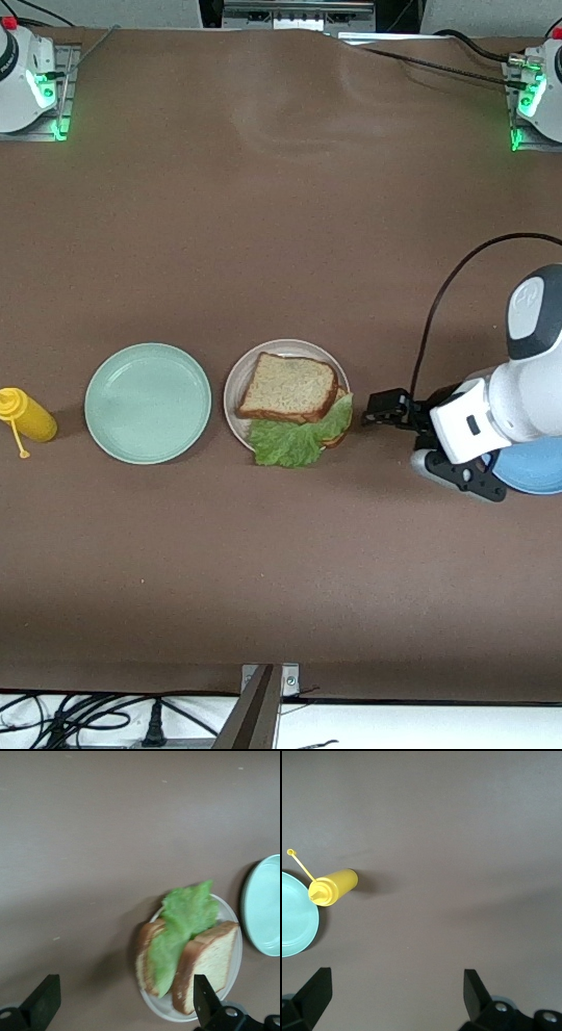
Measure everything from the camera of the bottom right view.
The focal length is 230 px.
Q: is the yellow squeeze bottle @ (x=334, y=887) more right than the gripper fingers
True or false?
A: false
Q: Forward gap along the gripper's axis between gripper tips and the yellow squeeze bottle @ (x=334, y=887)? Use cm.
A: 20.7
